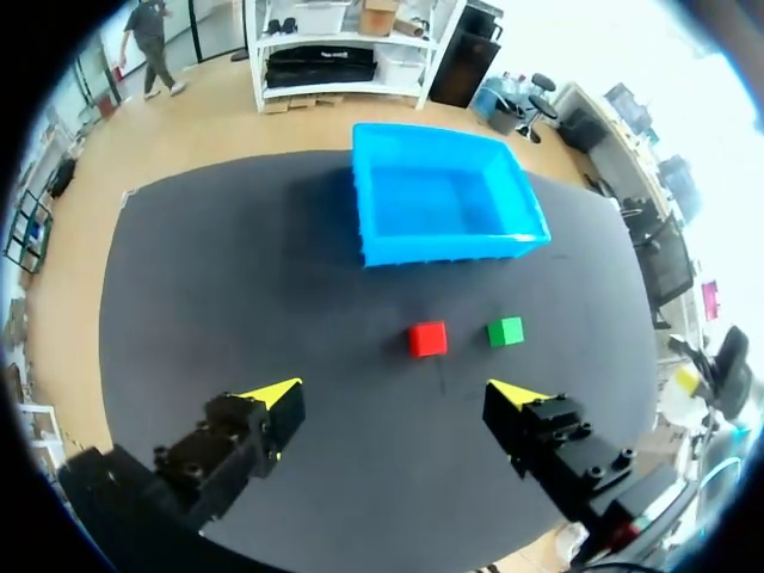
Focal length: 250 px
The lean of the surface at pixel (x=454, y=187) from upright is 88 degrees.
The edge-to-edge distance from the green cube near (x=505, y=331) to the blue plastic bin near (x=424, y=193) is 0.073 meters.
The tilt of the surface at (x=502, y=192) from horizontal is 85 degrees.
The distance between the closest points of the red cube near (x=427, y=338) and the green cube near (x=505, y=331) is 0.068 meters.
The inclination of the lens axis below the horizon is 70 degrees.
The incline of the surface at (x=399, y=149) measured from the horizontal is 83 degrees.
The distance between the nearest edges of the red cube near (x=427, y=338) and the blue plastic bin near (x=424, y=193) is 0.066 meters.
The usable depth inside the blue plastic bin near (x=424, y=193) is 0.069 meters.
